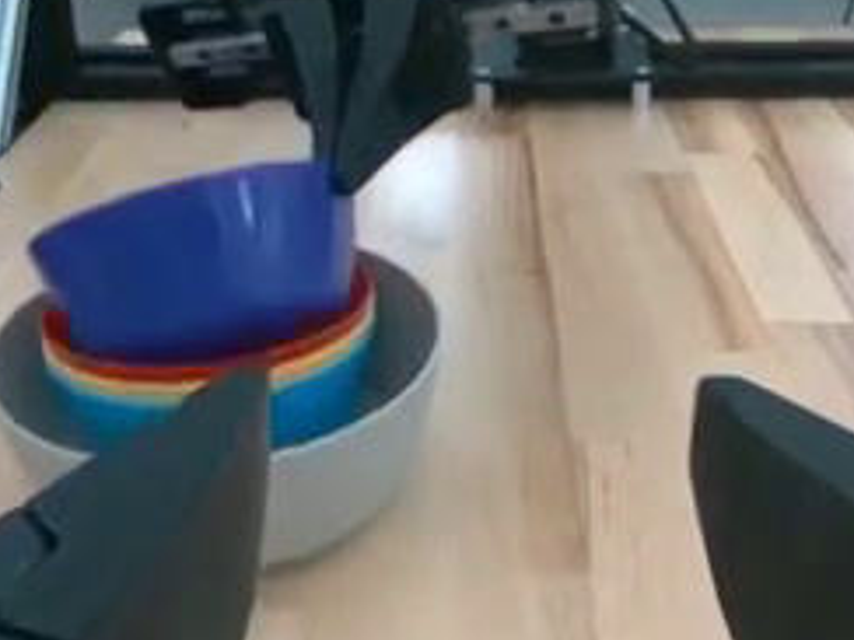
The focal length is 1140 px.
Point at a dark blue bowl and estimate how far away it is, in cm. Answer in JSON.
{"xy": [201, 267], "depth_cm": 36.3}
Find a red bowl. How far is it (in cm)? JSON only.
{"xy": [138, 372], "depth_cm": 35.8}
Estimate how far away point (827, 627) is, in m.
0.080
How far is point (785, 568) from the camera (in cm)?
8.6
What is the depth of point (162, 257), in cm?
36.2
